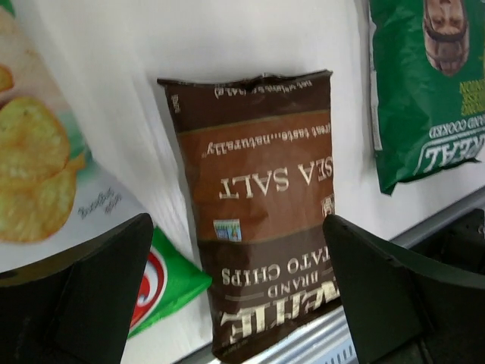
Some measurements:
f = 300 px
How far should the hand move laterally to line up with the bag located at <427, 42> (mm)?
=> 194 mm right.
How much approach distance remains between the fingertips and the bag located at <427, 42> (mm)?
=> Around 234 mm.
